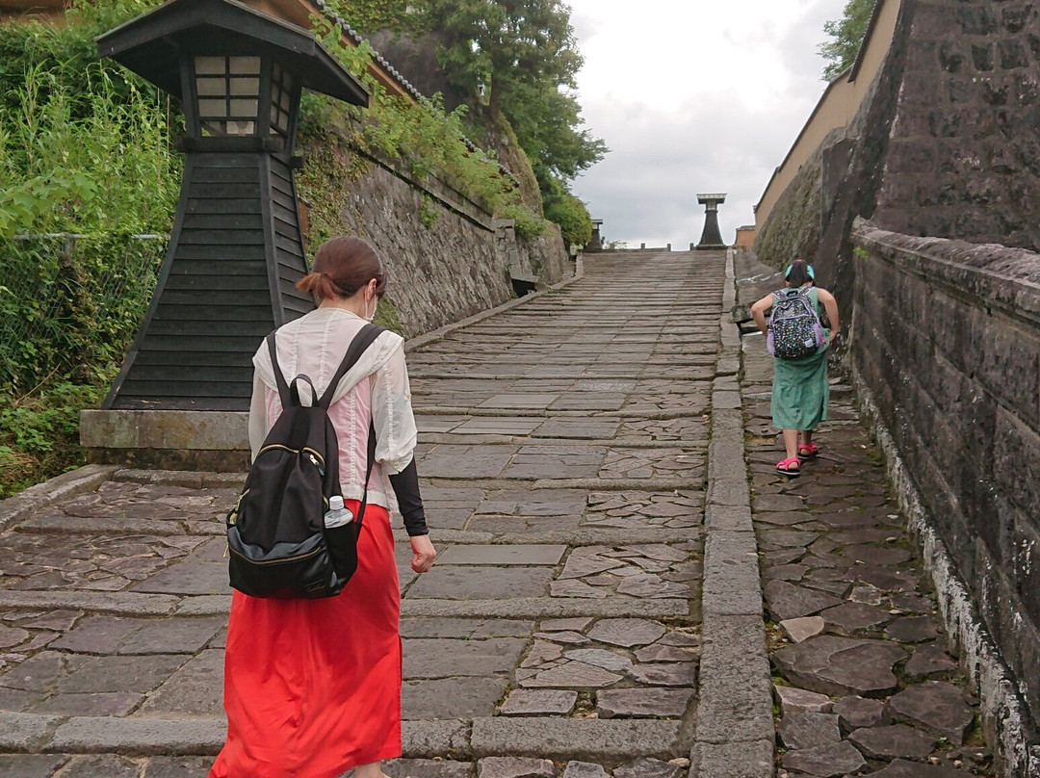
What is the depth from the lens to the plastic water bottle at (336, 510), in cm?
269.7
